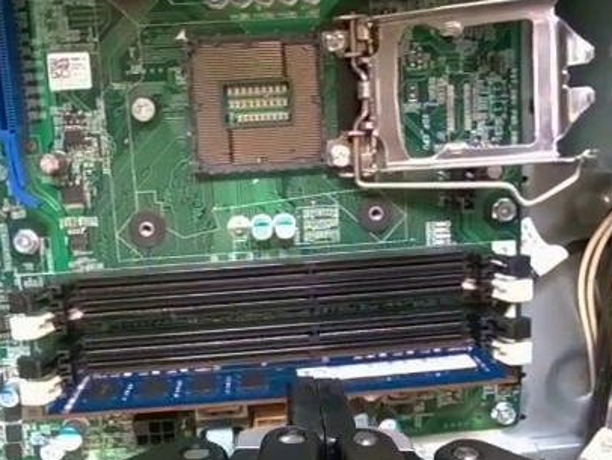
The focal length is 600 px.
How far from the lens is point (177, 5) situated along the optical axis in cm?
18.1

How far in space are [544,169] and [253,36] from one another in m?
0.110

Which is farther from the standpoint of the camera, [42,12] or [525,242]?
[525,242]

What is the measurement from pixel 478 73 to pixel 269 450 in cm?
13.9

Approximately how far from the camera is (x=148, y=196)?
18.9 cm

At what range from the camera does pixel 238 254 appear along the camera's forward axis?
0.636ft

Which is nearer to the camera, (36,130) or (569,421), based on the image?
(36,130)

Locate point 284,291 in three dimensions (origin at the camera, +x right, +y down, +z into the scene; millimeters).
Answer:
(-7, 20, 192)

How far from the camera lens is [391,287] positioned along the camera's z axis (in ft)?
0.645

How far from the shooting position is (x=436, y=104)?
0.195 metres

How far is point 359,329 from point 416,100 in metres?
0.077

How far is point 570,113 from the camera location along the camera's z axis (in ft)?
0.563

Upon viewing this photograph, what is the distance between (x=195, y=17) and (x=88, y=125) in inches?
1.87

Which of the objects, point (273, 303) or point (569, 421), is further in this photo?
point (569, 421)

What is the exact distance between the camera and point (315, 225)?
0.642 ft

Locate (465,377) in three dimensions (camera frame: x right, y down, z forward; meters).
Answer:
(0.046, 0.043, 0.174)

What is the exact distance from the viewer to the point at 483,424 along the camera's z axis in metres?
0.214
